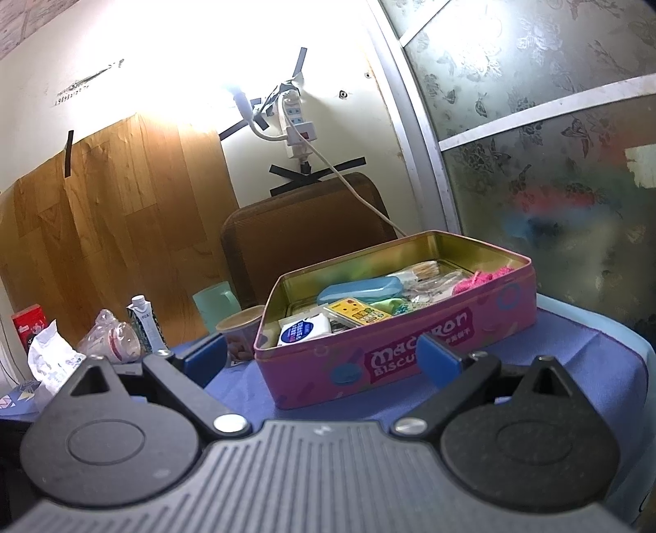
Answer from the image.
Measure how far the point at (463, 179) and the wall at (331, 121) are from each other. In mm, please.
322 millimetres
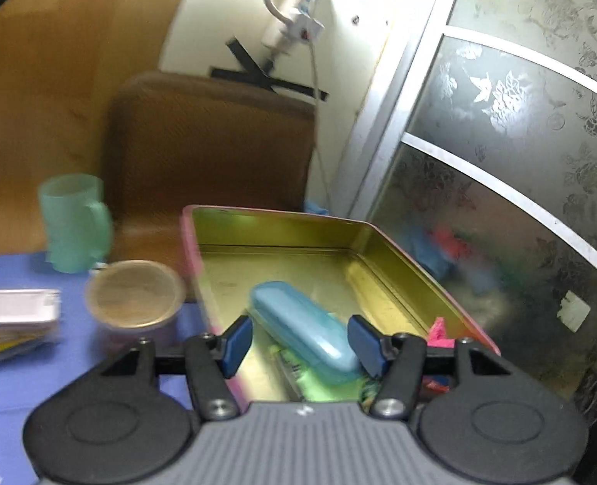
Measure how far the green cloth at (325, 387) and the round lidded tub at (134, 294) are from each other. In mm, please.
172 millimetres
